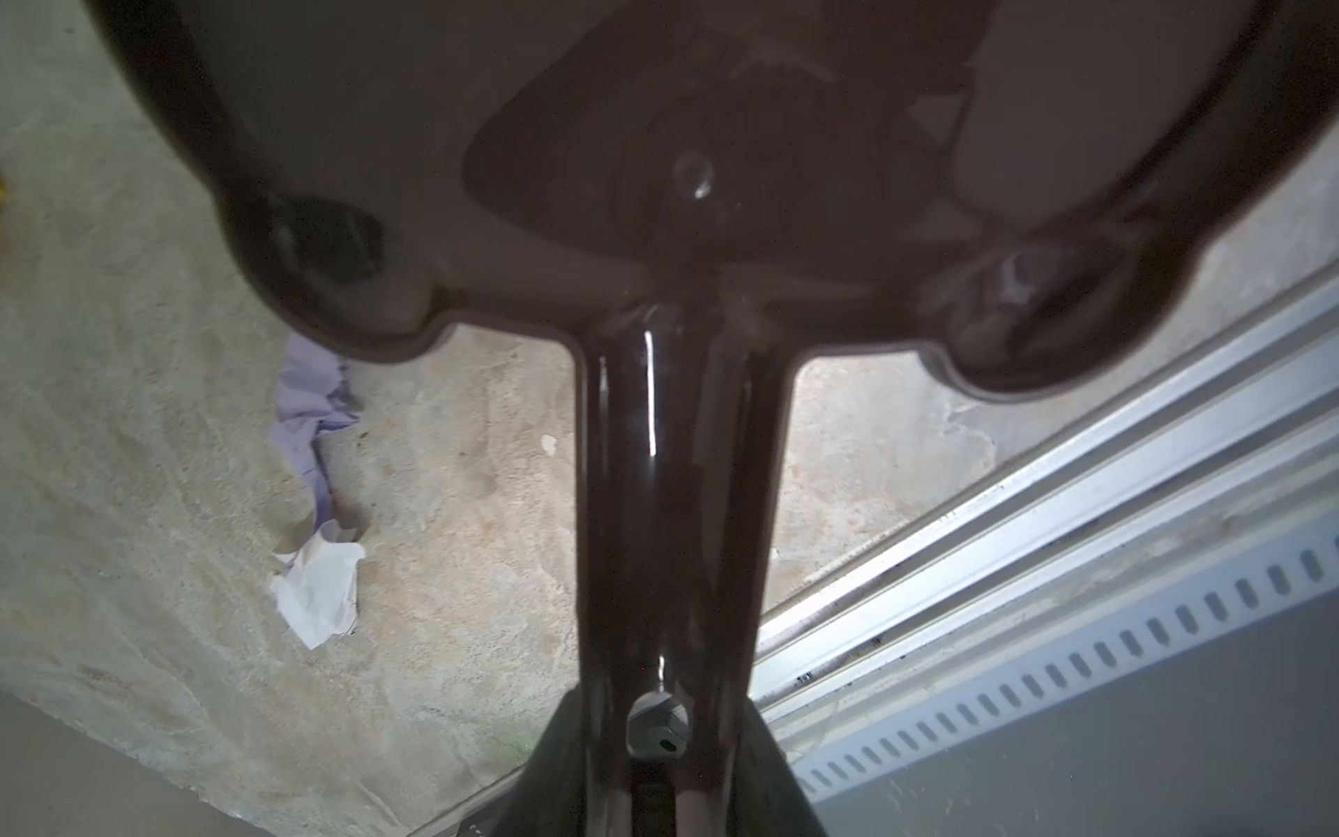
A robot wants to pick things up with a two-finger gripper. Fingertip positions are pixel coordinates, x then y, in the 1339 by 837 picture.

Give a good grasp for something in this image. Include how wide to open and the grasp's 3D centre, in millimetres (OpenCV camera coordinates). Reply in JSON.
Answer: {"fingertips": [[271, 542], [382, 589]], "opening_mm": 56, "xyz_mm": [-159, 55, 232]}

